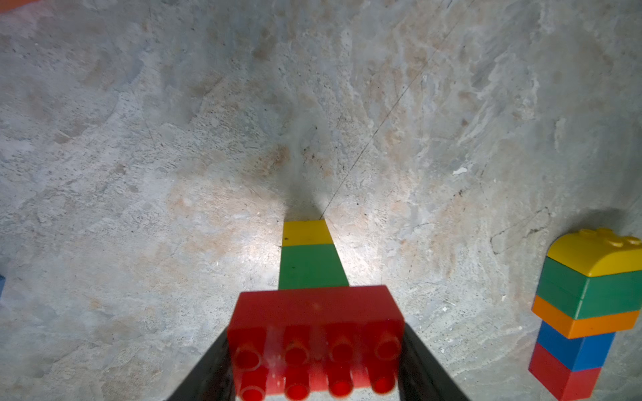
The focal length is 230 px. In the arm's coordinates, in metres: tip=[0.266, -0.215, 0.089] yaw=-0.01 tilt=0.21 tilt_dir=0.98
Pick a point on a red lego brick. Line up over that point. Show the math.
Red lego brick: at (311, 339)
Going straight down, the gripper lands at: (317, 332)
Error right in the picture ~ -0.004 m
Error up in the picture ~ 0.010 m, after correcting for the viewing angle (in raw pixels, the point is below the landing spot)
Picture right, in the arm's axes = (cos(yaw), sin(yaw)) = (cos(-0.01), sin(-0.01)) = (1.000, -0.010)
Picture up, in the arm's axes = (-sin(yaw), cos(yaw)) = (0.010, 1.000)
Move = error right * picture right + error up * picture up = -0.004 * (1.000, -0.010) + 0.010 * (0.010, 1.000) = (-0.004, 0.010) m
Target = tip + move = (0.266, -0.215) + (-0.004, 0.010) = (0.262, -0.205) m
Distance to move = sqrt((-0.004)**2 + 0.010**2) = 0.011 m
Lined up already (within 0.02 m)? 0.011 < 0.02, so yes
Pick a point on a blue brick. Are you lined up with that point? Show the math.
Blue brick: at (582, 353)
Going straight down, the gripper lands at: (317, 332)
Error right in the picture ~ 0.244 m
Error up in the picture ~ -0.100 m
Picture right, in the arm's axes = (cos(yaw), sin(yaw)) = (cos(-0.01), sin(-0.01)) = (1.000, -0.010)
Picture up, in the arm's axes = (-sin(yaw), cos(yaw)) = (0.010, 1.000)
Move = error right * picture right + error up * picture up = 0.244 * (1.000, -0.010) + (-0.100) * (0.010, 1.000) = (0.243, -0.102) m
Target = tip + move = (0.266, -0.215) + (0.243, -0.102) = (0.509, -0.317) m
Distance to move = sqrt(0.243**2 + (-0.102)**2) = 0.264 m
Lined up (within 0.02 m)? 0.264 >= 0.02, so no
